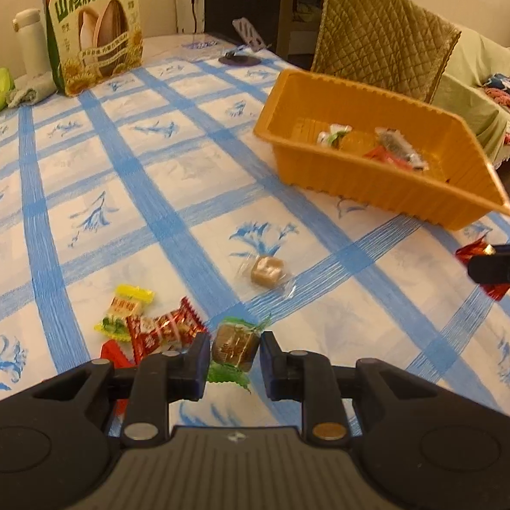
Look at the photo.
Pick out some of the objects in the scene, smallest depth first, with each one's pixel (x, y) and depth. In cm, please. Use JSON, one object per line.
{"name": "clear wrapped brown candy", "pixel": [236, 342], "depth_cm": 14.3}
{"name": "snack bag", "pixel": [127, 300], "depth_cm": 22.2}
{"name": "clear wrapped brown candy", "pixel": [269, 272], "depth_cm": 24.2}
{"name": "folded cloth", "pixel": [33, 90], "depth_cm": 44.5}
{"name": "white thermos bottle", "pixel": [28, 26], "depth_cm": 45.4}

